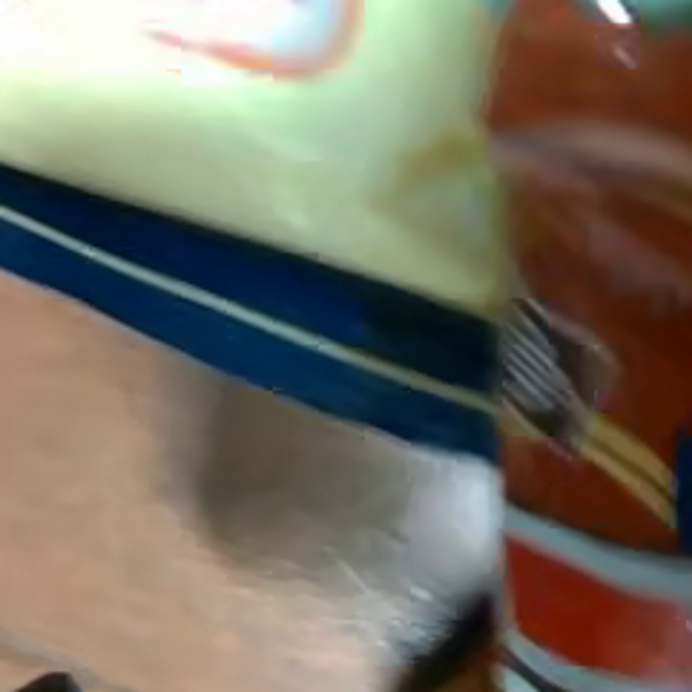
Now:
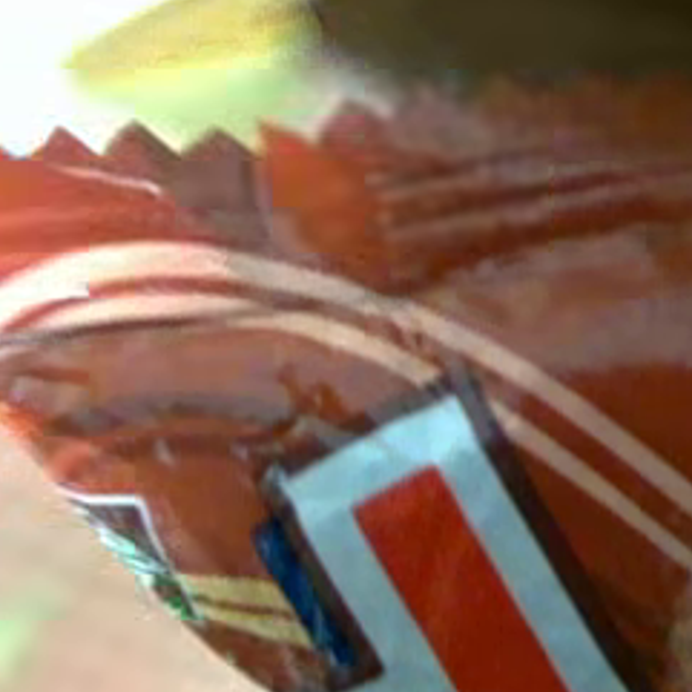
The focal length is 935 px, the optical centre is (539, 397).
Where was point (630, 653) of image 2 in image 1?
moved
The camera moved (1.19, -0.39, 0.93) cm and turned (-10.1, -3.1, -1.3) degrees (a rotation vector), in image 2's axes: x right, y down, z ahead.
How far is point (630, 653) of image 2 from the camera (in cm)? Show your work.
In image 1: it moved, so can't triangulate
Estimated depth ≈ 6.4 cm
